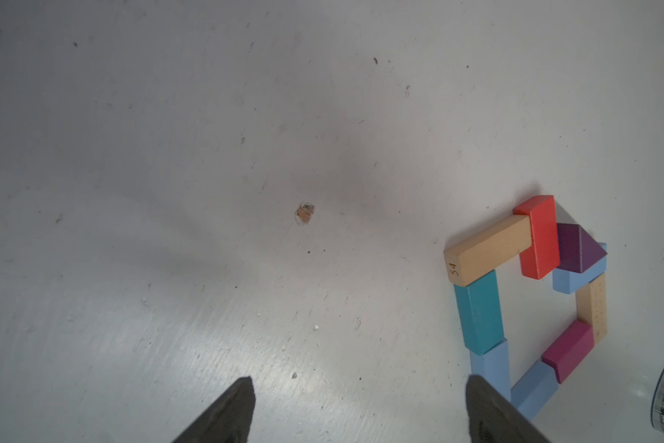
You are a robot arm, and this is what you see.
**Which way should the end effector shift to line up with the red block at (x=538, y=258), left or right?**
Right, no doubt.

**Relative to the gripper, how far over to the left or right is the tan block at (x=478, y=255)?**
Should be 10.2 centimeters right.

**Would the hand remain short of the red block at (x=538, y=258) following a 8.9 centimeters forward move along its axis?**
yes

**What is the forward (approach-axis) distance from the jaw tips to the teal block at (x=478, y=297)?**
Estimated 8.9 centimeters.

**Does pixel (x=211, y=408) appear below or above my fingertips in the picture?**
In the picture, pixel (x=211, y=408) is below the fingertips.

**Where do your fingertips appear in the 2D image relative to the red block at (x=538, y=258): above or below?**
In the 2D image, the fingertips are below the red block at (x=538, y=258).

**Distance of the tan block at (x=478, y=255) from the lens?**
The camera is 18.6 centimeters from the tan block at (x=478, y=255).

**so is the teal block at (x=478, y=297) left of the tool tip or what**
no

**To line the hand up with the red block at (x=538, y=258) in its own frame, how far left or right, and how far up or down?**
To line the gripper up with the red block at (x=538, y=258) in its own frame, it should move 16.8 centimeters right and 2.5 centimeters down.

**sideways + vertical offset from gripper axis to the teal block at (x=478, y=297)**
In the gripper's frame, pointing the fingers straight at the teal block at (x=478, y=297) calls for a shift of 10.6 centimeters right and 3.9 centimeters down.

